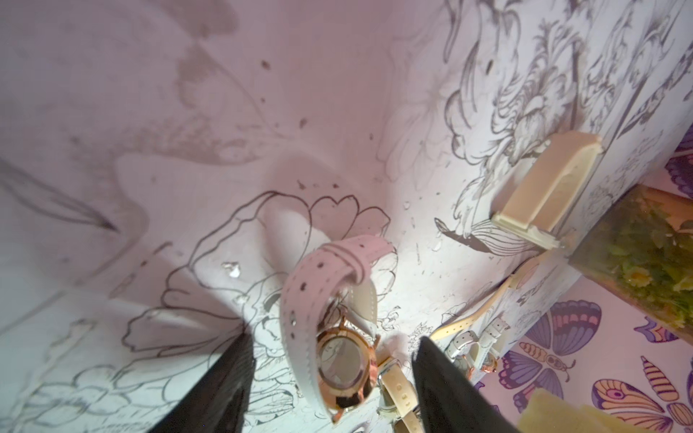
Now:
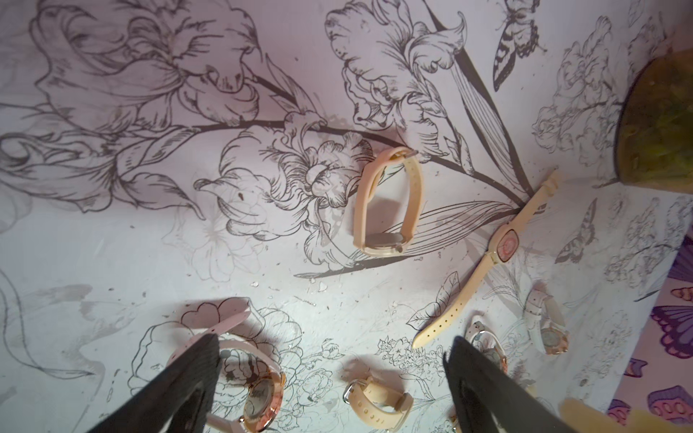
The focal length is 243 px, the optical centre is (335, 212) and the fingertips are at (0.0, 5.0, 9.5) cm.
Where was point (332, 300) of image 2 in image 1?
[431, 265]
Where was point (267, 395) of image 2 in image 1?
[355, 360]
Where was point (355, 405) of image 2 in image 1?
[393, 387]
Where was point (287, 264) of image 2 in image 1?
[442, 200]
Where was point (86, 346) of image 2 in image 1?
[139, 161]
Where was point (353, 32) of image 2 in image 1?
out of view
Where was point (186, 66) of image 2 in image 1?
out of view
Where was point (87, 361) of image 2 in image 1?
[120, 196]
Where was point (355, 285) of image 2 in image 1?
[451, 259]
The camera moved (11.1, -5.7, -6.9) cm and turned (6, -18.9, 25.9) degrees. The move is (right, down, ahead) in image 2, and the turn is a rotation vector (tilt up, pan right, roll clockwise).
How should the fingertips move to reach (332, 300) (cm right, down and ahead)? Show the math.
Match in image 1: (431, 265)
Lens distortion: small
Corrected for the turn = (431, 265) rotated by (-6, 18.9, -25.9) degrees = (569, 226)
Disparity in x = 569 - 332 = 237 px
Pixels from centre = 569 - 335 = 234 px
Depth = (focal length * move right - pixels from centre * move ahead) / disparity = (243 * 11.1 - 234 * (-6.9)) / 237 = (2697.3 - (-1614.6)) / 237 = 4311.9 / 237 = 18.2 cm
Right of the camera: about -0.2 cm
Down from the camera: about 6.2 cm
From the fingertips = (right, down, depth) - fingertips = (-0.2, 6.2, 18.2) - (0.0, 5.0, 9.5) = (-0.2, 1.2, 8.7) cm
Between the fingers? no
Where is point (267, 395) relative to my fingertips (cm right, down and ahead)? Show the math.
Match in image 1: (355, 360)
Lens distortion: small
Corrected for the turn = (355, 360) rotated by (-6, 18.9, -25.9) degrees = (531, 372)
Disparity in x = 531 - 267 = 264 px
Pixels from centre = 531 - 335 = 196 px
Depth = (focal length * move right - pixels from centre * move ahead) / disparity = (243 * 11.1 - 196 * (-6.9)) / 264 = (2697.3 - (-1352.4)) / 264 = 4049.7 / 264 = 15.3 cm
Right of the camera: about -4.2 cm
Down from the camera: about 10.8 cm
From the fingertips = (right, down, depth) - fingertips = (-4.2, 10.8, 15.3) - (0.0, 5.0, 9.5) = (-4.2, 5.8, 5.8) cm
Between the fingers? no
